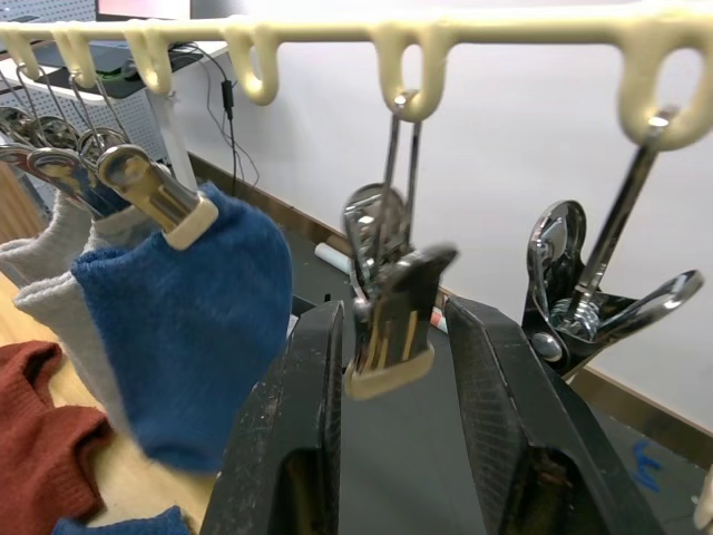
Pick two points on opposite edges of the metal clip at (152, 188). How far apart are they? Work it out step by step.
Physical span ≈ 4.3 cm
Endpoints: (110, 148), (202, 234)
Span in pixels = √((202 − 110)² + (234 − 148)²) = 126 px
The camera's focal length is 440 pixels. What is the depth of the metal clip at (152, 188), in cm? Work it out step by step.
Distance from the camera = focal length × physical span ÷ span in pixels = 440 × 4.3 ÷ 126 = 15.0 cm
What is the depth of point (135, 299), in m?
0.16
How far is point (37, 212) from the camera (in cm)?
46.6
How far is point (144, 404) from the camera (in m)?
0.19
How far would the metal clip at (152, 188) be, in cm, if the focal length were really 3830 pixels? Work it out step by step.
Distance from the camera = focal length × physical span ÷ span in pixels = 3830 × 4.3 ÷ 126 = 130.7 cm
